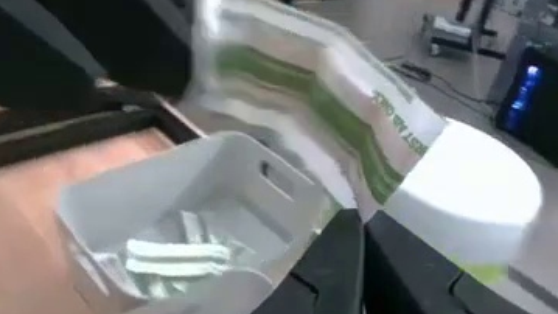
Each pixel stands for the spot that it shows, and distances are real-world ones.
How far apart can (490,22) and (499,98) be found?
1.04 meters

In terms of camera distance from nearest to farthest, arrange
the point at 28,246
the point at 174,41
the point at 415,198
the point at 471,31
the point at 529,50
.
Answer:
the point at 174,41 < the point at 415,198 < the point at 28,246 < the point at 529,50 < the point at 471,31

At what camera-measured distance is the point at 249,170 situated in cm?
51.4

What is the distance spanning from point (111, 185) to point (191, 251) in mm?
88

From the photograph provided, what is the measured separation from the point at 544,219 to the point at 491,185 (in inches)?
84.08

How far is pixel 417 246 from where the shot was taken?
84mm

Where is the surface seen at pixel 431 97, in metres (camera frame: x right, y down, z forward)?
(0.906, -0.355, 2.911)

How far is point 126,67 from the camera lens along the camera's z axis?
13.3cm

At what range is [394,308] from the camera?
0.08 metres

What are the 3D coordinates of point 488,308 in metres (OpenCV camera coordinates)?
(0.027, 0.019, 0.062)

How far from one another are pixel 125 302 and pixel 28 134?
0.993ft

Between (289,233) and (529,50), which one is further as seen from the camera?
(529,50)

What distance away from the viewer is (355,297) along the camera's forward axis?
0.07m

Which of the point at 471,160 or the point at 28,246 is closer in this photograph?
the point at 471,160

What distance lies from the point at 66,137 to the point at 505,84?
2746 mm

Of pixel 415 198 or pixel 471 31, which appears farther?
pixel 471 31

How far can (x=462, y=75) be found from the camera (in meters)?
3.27

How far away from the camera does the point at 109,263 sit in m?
0.43

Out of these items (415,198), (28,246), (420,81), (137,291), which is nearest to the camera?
(415,198)

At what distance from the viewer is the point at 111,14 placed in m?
0.13

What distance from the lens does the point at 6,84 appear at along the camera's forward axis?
0.10m

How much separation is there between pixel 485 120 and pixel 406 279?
2973 mm

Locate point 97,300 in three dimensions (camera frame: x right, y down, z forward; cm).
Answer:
(-13.4, 10.6, 38.7)
